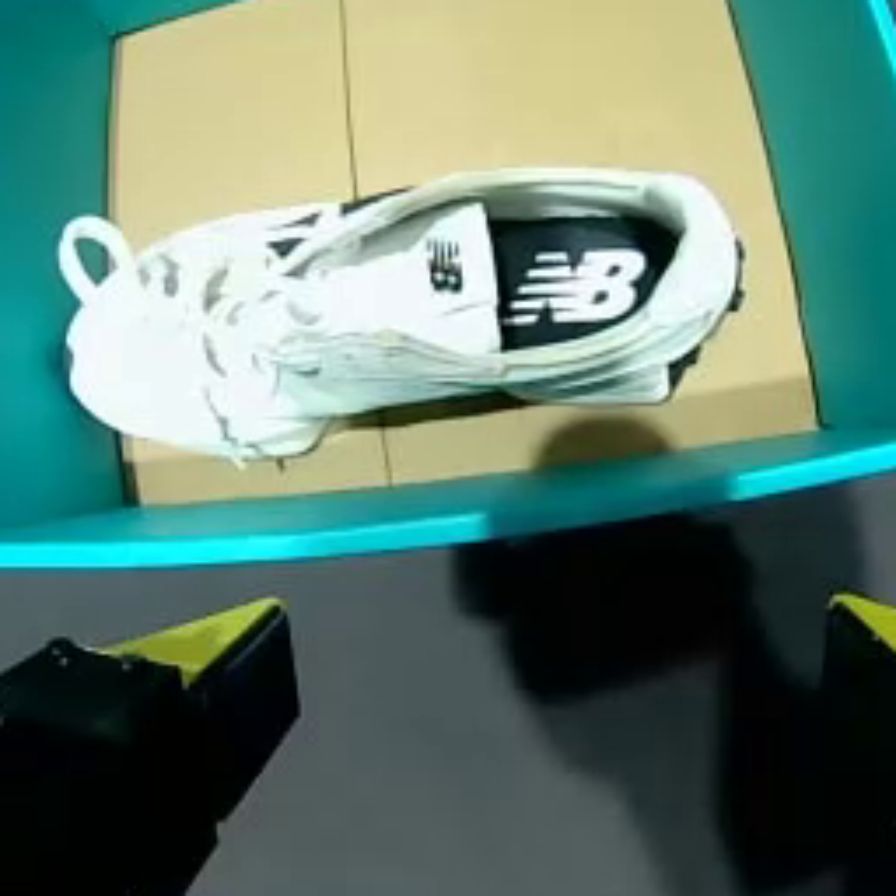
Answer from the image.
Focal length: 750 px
How broad is the white shoe? About 0.075 m across.
how far away is the white shoe from the camera in this shot 0.251 m or so.
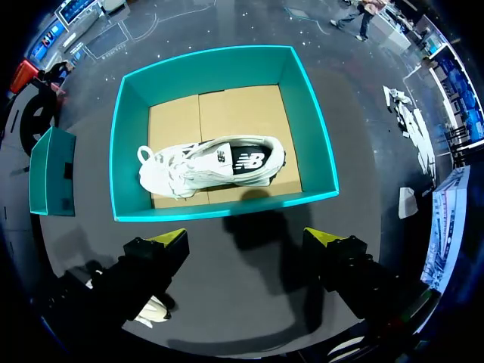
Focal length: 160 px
how far away is the white shoe from the camera in this shot 0.250 m or so.
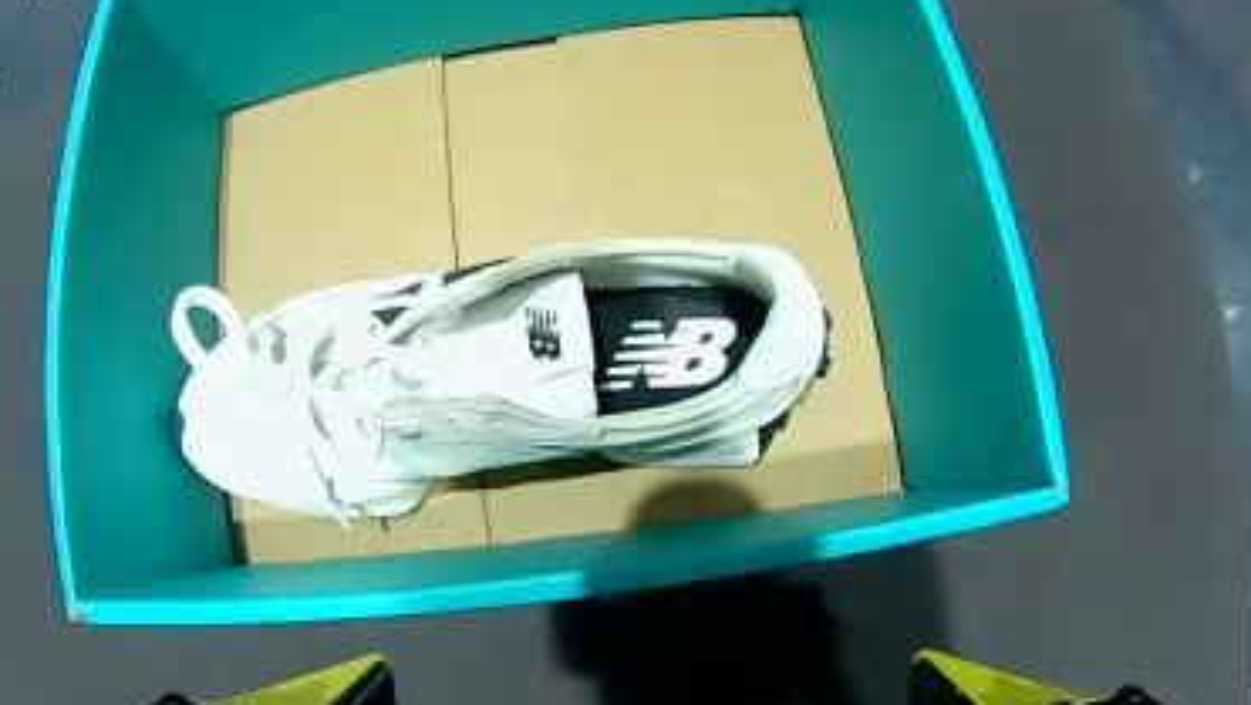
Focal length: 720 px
how far away is the white shoe from the camera in this shot 0.251 m or so.
